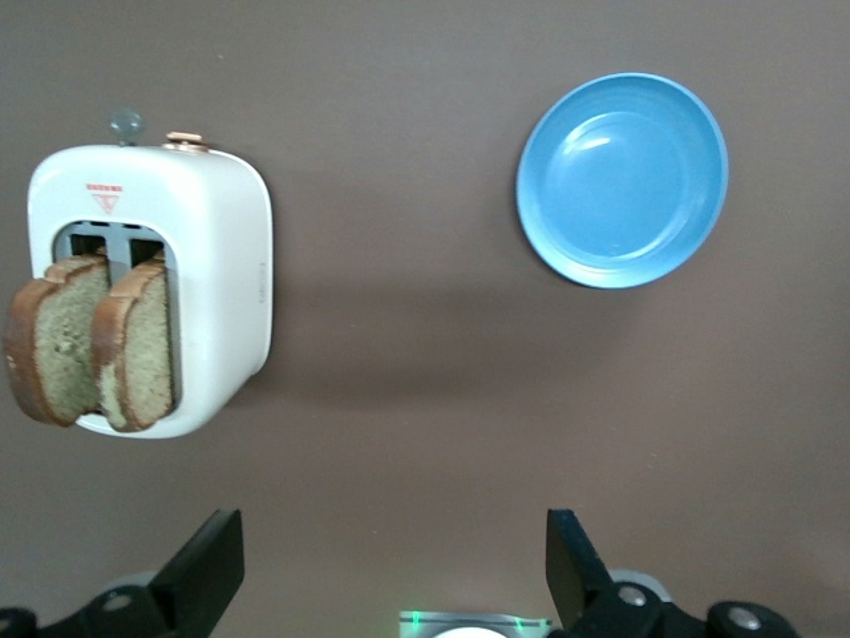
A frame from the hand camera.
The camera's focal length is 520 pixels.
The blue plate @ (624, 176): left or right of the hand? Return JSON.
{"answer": "right"}

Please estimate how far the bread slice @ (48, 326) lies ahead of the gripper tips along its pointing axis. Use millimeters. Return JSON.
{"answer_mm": 164}

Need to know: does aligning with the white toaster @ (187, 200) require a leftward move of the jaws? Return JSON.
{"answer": true}

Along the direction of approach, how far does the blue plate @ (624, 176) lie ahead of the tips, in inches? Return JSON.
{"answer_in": 14.0}

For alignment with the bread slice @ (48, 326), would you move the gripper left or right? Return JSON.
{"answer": "left"}

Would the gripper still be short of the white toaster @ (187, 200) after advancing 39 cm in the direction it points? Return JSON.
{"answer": false}

